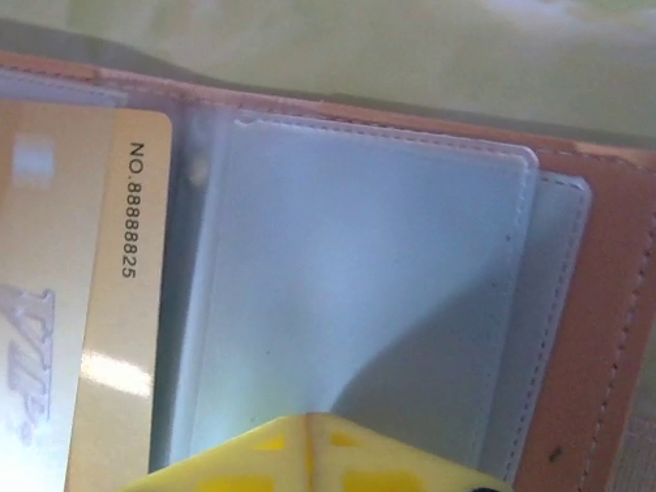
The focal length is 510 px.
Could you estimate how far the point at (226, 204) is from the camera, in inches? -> roughly 3.7 inches
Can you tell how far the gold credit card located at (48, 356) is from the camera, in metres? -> roughly 0.102 metres
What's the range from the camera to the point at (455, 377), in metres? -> roughly 0.089 metres
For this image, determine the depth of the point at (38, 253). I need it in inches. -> roughly 3.9 inches
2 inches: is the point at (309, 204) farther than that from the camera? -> yes
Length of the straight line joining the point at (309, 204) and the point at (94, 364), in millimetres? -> roughly 55 millimetres
